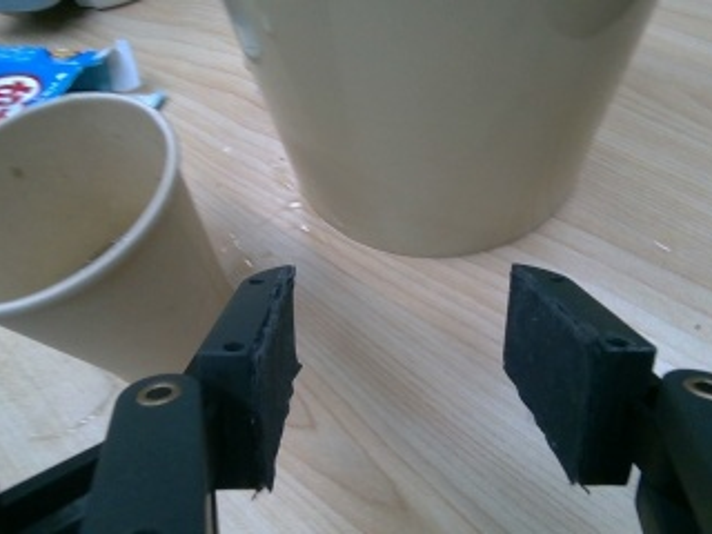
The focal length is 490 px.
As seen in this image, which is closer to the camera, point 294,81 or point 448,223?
point 294,81

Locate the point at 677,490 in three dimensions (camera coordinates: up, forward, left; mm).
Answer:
(-29, 62, -41)

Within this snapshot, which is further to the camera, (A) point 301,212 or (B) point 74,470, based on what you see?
(A) point 301,212

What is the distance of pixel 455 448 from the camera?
16.0 centimetres

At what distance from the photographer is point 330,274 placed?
0.202 metres

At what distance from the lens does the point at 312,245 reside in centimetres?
21.0

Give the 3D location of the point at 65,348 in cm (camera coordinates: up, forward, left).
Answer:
(-2.3, 13.6, 8.2)

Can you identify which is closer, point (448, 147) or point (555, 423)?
point (555, 423)

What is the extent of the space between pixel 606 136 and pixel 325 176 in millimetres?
140

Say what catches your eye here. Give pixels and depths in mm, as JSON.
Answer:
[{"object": "tall beige container", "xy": [446, 110], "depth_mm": 137}, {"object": "small paper cup", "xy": [45, 256], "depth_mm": 166}]

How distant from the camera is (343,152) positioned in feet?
0.539

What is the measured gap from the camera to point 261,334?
3.01 inches

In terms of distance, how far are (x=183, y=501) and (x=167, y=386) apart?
2.2 centimetres

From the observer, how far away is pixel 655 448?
0.066 m

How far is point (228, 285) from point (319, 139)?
68 millimetres

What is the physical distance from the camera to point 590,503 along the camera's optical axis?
0.483 ft

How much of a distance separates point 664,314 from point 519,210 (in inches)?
2.57

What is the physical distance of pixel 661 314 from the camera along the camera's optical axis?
17.7 cm
